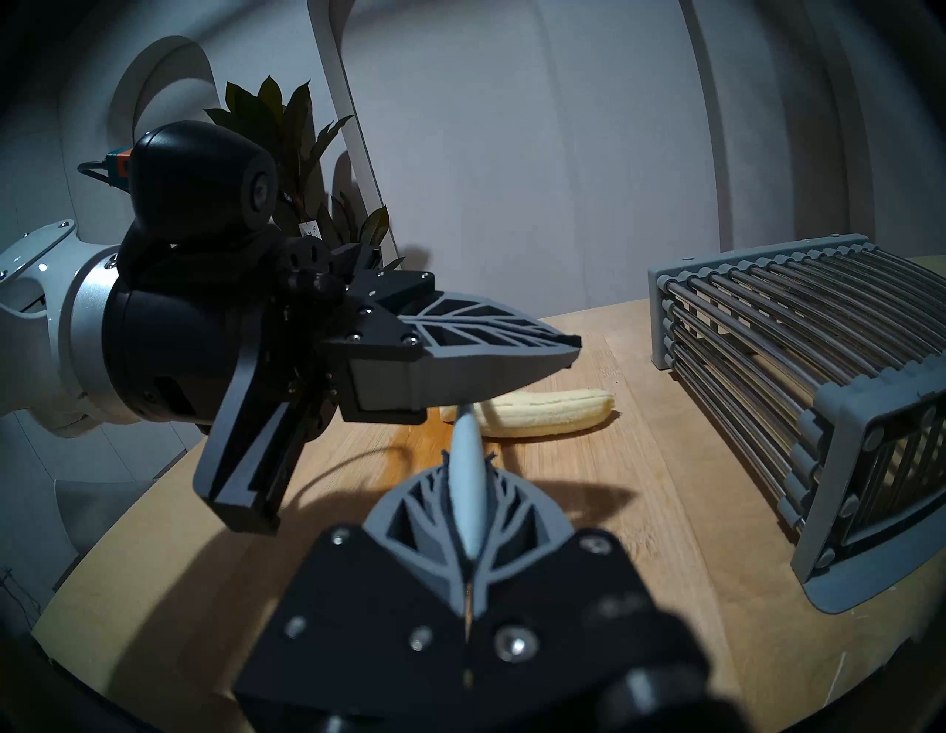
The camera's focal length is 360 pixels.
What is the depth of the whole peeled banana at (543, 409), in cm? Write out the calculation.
True size: about 2.8 cm
Endpoints: (543, 392), (544, 435)
Size in pixels = sqrt((544 - 543)^2 + (435 - 392)^2) = 43 px
Depth = focal length * true size / size in pixels = 360 * 2.8 / 43 = 23.4 cm
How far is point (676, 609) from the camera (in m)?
0.123
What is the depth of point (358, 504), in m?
0.228
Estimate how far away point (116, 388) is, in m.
0.111
